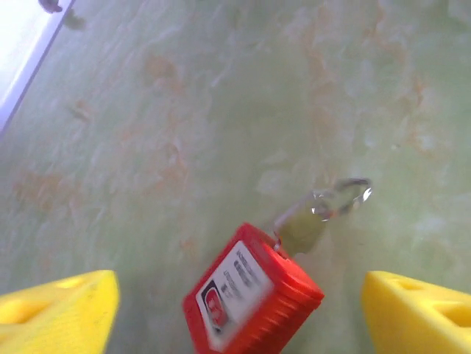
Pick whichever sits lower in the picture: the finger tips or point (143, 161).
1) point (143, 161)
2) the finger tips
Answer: 2
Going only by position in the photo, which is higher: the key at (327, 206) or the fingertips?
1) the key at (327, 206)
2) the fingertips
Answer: 1
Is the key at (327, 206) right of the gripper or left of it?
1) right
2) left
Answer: 1
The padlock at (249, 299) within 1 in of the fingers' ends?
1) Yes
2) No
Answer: 1
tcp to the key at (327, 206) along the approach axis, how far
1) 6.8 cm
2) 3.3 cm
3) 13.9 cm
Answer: 2
